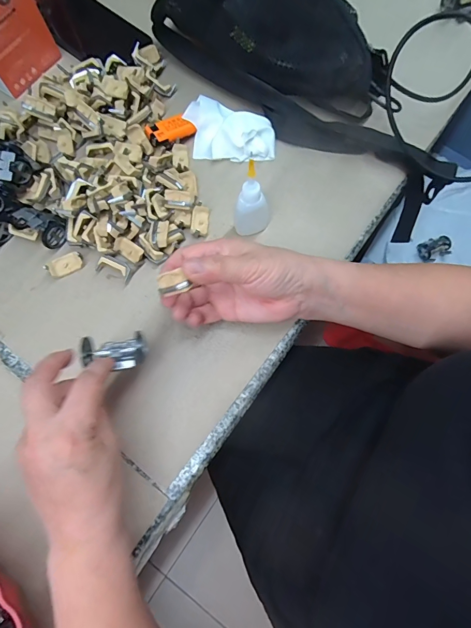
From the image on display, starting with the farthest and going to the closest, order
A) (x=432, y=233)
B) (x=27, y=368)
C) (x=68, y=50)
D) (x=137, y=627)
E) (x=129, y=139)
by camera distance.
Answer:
(x=432, y=233), (x=68, y=50), (x=129, y=139), (x=27, y=368), (x=137, y=627)

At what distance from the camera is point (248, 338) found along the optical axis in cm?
33.9

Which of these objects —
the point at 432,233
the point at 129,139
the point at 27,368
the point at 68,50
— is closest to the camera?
the point at 27,368

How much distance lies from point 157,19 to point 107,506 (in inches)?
19.64

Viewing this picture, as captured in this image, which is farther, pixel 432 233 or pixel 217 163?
pixel 432 233

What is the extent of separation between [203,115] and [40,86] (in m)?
0.183

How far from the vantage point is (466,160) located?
0.705 meters

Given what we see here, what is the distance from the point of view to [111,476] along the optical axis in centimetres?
23.9

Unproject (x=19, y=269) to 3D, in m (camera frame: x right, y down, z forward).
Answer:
(-0.222, -0.046, 0.363)

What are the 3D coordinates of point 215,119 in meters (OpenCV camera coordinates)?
(-0.023, -0.224, 0.406)

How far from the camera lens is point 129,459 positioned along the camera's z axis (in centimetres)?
30.9

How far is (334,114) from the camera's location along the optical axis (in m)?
0.410

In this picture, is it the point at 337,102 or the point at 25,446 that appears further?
the point at 337,102

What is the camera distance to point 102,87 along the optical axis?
390 millimetres

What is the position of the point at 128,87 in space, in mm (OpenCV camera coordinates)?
(-117, -247, 384)

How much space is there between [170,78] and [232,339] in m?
0.350

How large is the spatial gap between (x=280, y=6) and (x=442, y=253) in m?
0.484

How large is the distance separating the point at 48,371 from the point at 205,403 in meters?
0.135

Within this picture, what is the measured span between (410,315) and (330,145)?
0.215 meters

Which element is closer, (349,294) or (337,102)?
(349,294)

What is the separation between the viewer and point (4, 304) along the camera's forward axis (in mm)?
353

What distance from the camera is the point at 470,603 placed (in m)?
0.149

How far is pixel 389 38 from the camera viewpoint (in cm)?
52.9
